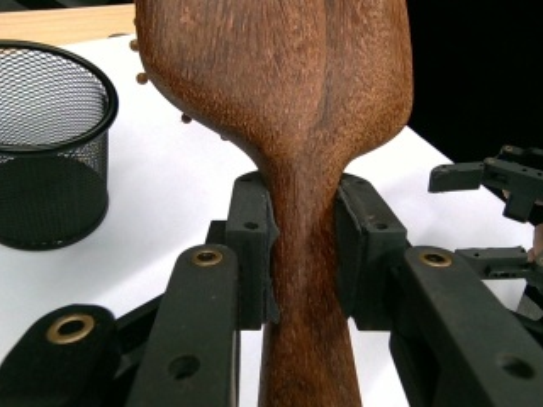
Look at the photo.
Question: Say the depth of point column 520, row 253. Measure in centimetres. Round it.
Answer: ~23 cm.

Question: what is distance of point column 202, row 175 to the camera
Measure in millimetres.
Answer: ~334 mm.

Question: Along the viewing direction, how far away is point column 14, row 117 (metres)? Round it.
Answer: ~0.23 m.

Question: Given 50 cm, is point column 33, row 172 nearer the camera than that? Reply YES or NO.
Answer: YES.

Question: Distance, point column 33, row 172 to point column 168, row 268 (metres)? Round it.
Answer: ~0.11 m.

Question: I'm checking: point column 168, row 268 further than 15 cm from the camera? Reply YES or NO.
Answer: YES.

